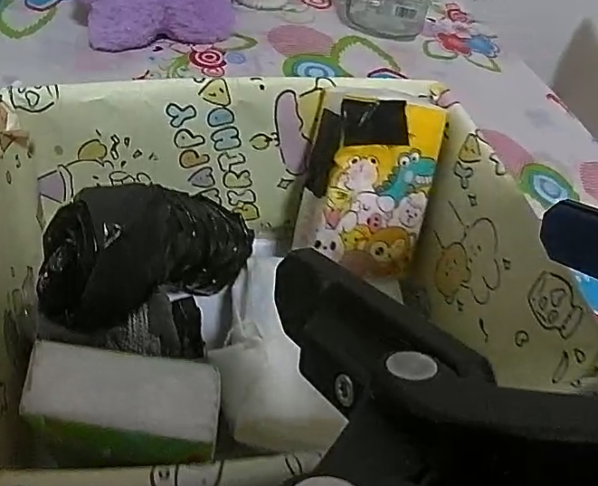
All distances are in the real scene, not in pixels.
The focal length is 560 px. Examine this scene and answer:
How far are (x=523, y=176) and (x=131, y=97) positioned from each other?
0.927 feet

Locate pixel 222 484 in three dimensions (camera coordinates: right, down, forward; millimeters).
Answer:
(-14, 52, 111)

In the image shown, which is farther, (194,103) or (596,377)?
(194,103)

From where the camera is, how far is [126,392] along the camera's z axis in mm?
140

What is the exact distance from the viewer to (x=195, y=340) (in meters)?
0.208

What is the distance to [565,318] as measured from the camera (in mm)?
169

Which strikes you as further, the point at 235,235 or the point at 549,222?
the point at 235,235

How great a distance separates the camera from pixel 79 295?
15.3cm

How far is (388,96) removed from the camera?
0.752ft

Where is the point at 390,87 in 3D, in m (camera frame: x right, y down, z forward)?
(0.041, -0.065, 0.232)

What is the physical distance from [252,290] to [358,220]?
51mm

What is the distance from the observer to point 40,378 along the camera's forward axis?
137 millimetres

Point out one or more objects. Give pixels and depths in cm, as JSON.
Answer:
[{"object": "white-green sponge", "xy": [120, 394], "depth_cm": 13.9}, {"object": "yellow cartoon tissue pack", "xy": [374, 199], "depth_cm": 22.4}, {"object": "pale yellow cartoon-print box", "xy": [129, 480], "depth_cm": 10.7}, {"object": "black plastic roll", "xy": [138, 253], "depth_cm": 15.9}]

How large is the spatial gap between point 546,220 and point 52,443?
0.161 m

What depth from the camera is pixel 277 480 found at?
11.5 cm

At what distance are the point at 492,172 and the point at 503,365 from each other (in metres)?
0.073

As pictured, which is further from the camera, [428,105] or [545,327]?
[428,105]

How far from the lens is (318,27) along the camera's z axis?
0.470 metres
